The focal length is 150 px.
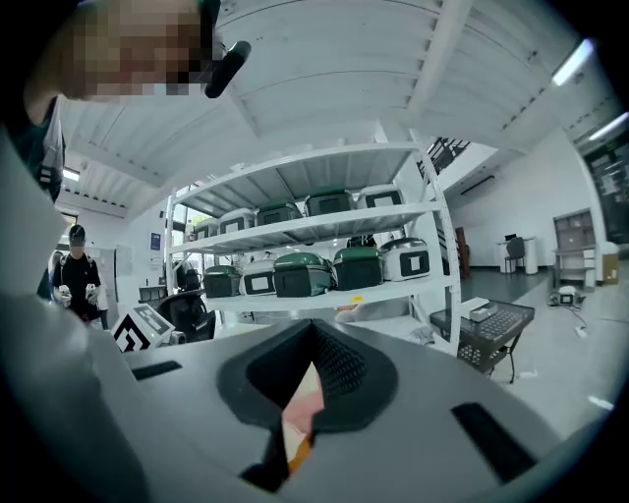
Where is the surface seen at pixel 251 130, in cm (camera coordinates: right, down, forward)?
(-70.9, -131.2, 130.3)

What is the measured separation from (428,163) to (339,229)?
75.9 cm

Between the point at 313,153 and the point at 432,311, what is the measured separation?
1.532m

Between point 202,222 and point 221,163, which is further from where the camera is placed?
point 221,163

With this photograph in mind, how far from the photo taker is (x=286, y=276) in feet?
2.798

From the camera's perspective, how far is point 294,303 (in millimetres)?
739

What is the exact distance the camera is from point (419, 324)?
96.6 cm

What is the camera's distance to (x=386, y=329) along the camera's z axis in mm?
1027

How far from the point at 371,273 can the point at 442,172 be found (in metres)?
4.491

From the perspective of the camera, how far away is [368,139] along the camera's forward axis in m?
1.546

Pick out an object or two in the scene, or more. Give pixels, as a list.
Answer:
- person [80,270]

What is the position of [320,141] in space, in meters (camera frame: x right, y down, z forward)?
(0.065, -1.263, 1.529)

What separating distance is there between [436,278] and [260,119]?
224.1cm

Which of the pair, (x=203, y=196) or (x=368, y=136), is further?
(x=368, y=136)

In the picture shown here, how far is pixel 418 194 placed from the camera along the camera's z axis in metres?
1.133

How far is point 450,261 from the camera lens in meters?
0.650

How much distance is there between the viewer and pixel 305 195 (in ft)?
4.500

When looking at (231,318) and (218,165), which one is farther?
(231,318)
